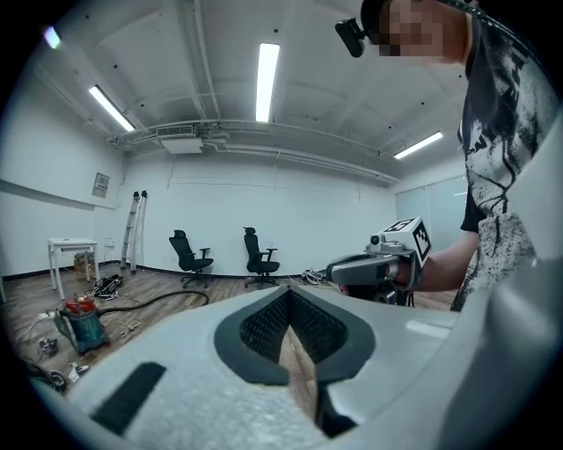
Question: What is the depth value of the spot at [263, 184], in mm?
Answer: Approximately 2991 mm.

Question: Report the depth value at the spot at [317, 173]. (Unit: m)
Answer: Approximately 3.310 m.

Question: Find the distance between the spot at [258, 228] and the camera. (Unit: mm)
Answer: Approximately 2885 mm.

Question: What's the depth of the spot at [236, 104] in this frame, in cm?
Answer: Approximately 202.2 cm.

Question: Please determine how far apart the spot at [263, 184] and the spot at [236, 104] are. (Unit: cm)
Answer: Approximately 180.2 cm.

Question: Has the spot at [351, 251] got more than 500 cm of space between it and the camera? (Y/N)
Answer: N.

